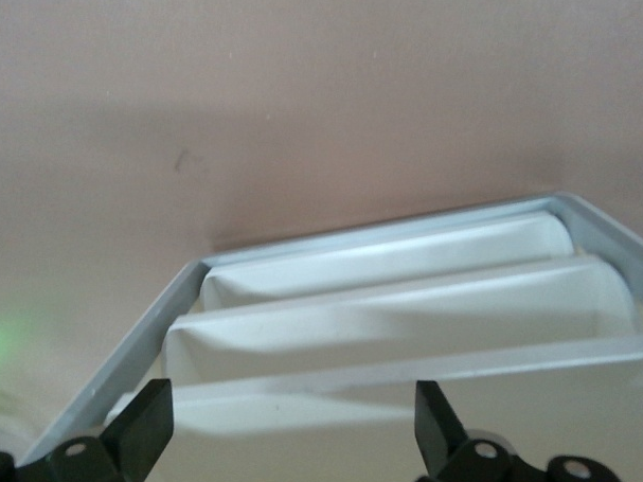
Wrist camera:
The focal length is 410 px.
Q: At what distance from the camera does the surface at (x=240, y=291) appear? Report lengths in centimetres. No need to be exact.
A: Depth: 31 centimetres.
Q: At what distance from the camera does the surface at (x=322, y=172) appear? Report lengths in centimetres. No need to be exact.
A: Depth: 30 centimetres.
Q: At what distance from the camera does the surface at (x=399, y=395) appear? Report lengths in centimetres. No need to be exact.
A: Depth: 17 centimetres.
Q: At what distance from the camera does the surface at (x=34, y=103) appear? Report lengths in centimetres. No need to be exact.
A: Depth: 30 centimetres.
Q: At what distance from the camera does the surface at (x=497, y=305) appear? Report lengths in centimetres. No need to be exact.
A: Depth: 22 centimetres.
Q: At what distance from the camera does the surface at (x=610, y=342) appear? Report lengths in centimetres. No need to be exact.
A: Depth: 16 centimetres.
